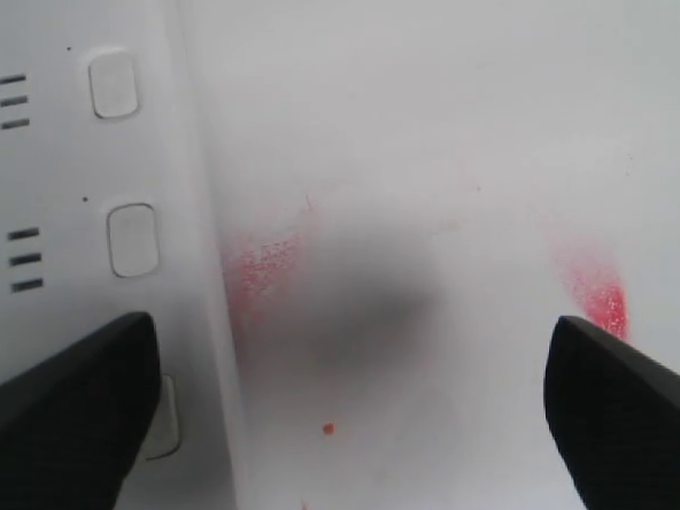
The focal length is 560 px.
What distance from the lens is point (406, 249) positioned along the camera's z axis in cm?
17.1

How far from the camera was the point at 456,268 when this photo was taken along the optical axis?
0.560 feet

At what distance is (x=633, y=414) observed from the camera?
0.296 ft

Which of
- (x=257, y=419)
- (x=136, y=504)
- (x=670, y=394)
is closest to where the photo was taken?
(x=670, y=394)

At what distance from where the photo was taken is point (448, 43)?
0.598 ft

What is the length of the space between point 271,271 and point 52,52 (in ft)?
0.271

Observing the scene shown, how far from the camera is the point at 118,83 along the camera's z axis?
147mm

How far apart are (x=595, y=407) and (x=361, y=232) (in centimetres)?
8.7

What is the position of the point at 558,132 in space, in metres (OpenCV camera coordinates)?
(0.069, -0.039, 0.178)

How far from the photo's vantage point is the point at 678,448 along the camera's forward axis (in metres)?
0.079

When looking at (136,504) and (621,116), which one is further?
(621,116)

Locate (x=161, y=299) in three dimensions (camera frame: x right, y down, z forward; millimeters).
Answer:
(-43, 11, 139)

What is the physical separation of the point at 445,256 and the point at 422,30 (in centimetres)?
7.5

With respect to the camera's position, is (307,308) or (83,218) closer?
(83,218)

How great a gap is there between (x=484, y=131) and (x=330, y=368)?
8.7 cm

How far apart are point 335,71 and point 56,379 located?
0.419 feet

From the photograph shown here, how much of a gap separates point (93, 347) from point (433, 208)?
4.21 inches

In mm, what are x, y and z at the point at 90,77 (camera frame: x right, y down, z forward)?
(-65, -46, 147)

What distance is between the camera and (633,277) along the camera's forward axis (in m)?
0.171

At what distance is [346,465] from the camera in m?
0.161

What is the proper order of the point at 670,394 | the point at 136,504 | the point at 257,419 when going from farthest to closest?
the point at 257,419
the point at 136,504
the point at 670,394

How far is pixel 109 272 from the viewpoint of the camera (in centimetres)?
13.9

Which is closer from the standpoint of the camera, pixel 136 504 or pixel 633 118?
pixel 136 504
